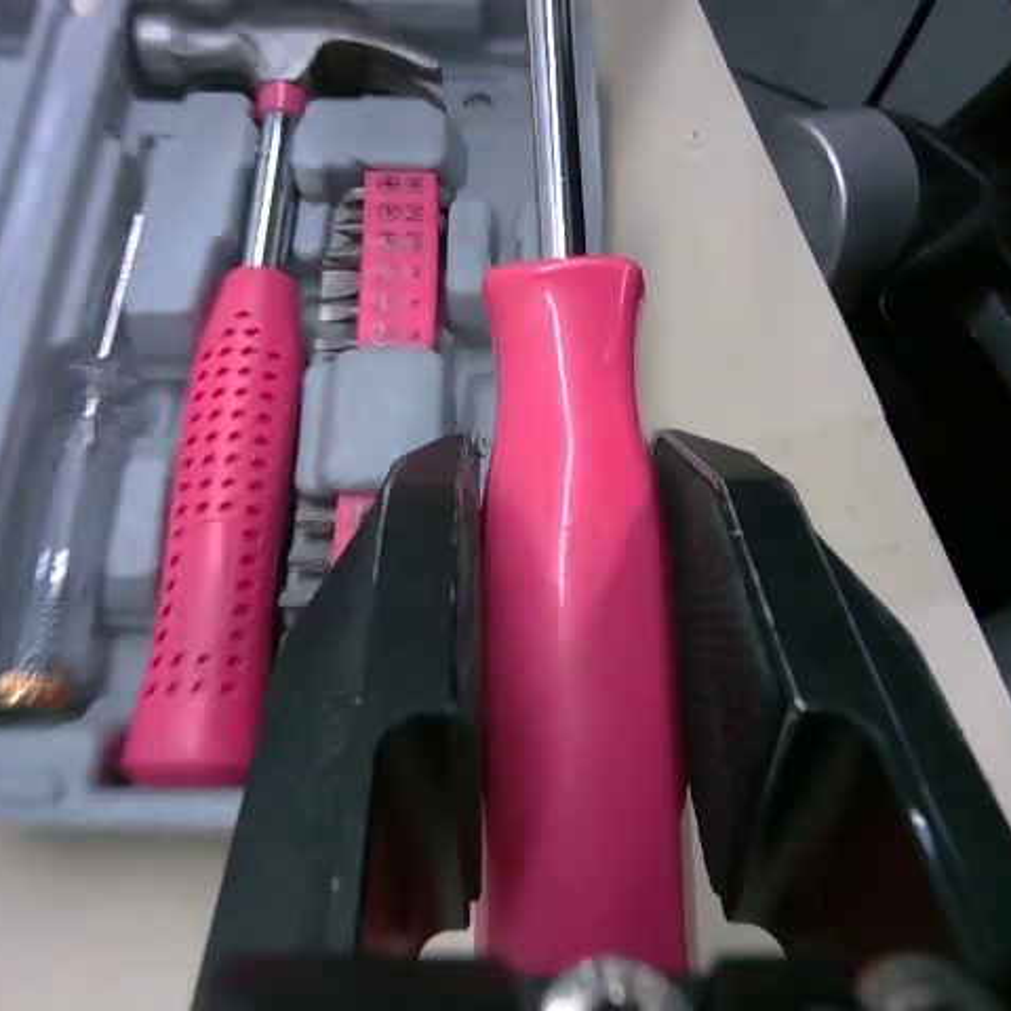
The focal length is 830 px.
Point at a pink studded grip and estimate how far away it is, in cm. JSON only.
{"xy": [199, 704], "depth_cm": 13.7}
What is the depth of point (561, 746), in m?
0.074
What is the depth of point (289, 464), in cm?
16.1
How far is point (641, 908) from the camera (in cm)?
7.1
